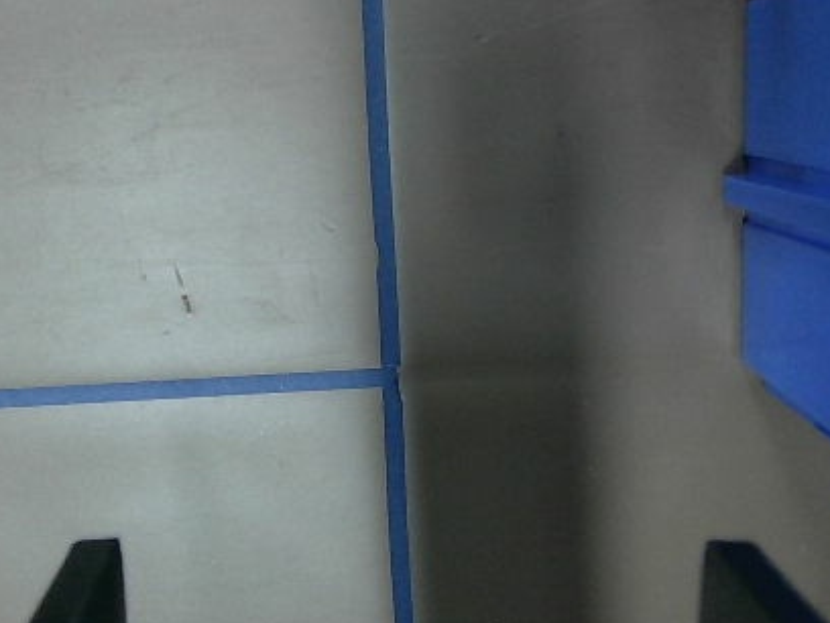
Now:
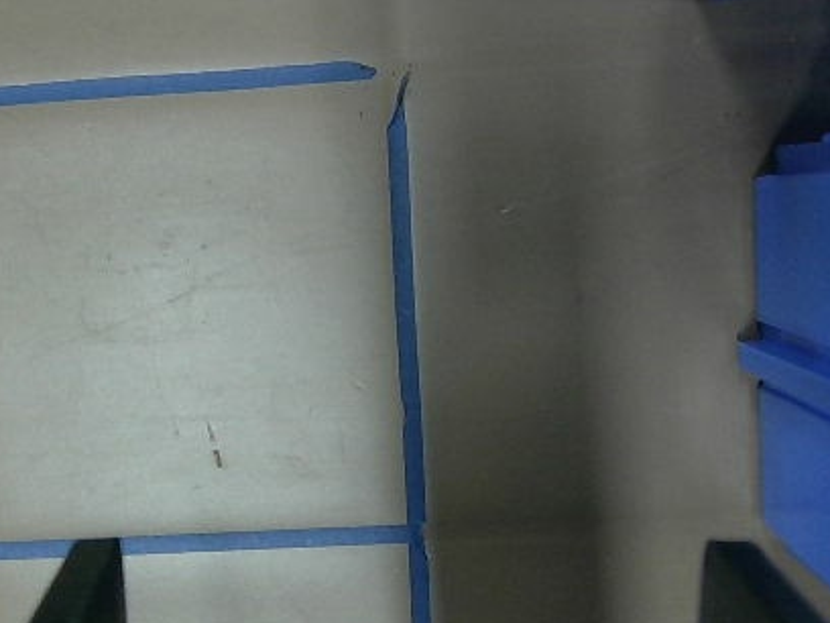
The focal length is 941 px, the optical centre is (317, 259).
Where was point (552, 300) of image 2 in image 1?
[532, 134]
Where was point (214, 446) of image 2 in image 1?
[183, 291]
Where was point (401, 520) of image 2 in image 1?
[375, 363]
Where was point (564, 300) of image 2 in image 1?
[545, 134]
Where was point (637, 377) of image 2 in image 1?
[619, 215]
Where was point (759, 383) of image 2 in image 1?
[744, 218]
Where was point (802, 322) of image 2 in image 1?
[791, 147]
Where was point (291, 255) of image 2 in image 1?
[259, 89]
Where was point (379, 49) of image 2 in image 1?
out of view
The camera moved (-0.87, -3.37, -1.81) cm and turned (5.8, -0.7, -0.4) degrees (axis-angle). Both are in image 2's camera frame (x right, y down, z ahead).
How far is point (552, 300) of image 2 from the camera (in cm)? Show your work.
In image 1: (532, 134)
Lens distortion: small
With the camera's turn undone = (532, 134) rotated by (-5.8, 0.7, 0.4) degrees = (543, 231)
Disparity in y = 231 - 300 = -69 px
Pixels from centre = 231 - 259 = -28 px
Depth = (focal length * move down - pixels from centre * move ahead) / disparity = (941 * (-3.37) - (-28) * (-1.81)) / (-69) = (-3171.17 - 50.68) / (-69) = -3221.85 / (-69) = 46.7 cm
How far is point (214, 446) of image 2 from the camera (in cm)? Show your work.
In image 1: (183, 291)
Lens distortion: small
With the camera's turn undone = (183, 291) rotated by (-5.8, 0.7, 0.4) degrees = (193, 386)
Disparity in y = 386 - 446 = -60 px
Pixels from centre = 386 - 259 = 127 px
Depth = (focal length * move down - pixels from centre * move ahead) / disparity = (941 * (-3.37) - 127 * (-1.81)) / (-60) = (-3171.17 - (-229.87)) / (-60) = -2941.3 / (-60) = 49.0 cm
